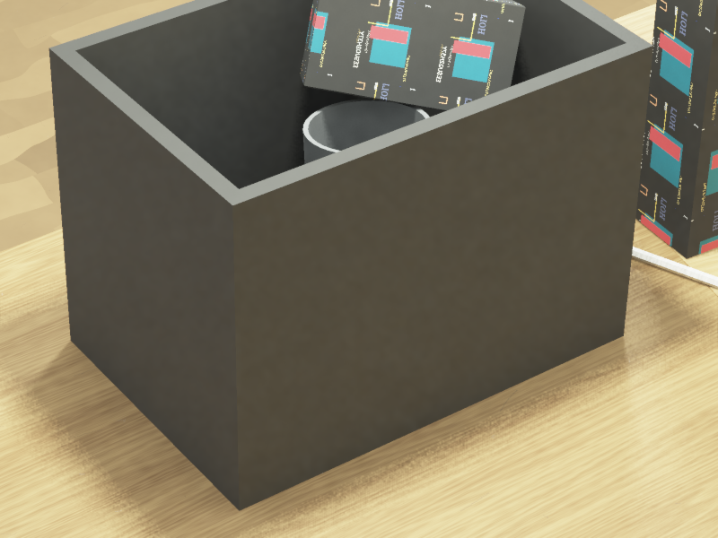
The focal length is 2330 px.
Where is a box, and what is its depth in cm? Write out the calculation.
Pixel: (413, 49)
Edges: (303, 55), (515, 55)
Apparent span = 515 - 303 = 212 px
Real span ~ 12.9 cm
Depth = focal length * real span / apparent span = 2330 * 12.9 / 212 = 141.8 cm
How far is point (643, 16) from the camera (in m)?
1.866
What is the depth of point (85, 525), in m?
1.372
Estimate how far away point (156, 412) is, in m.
1.438
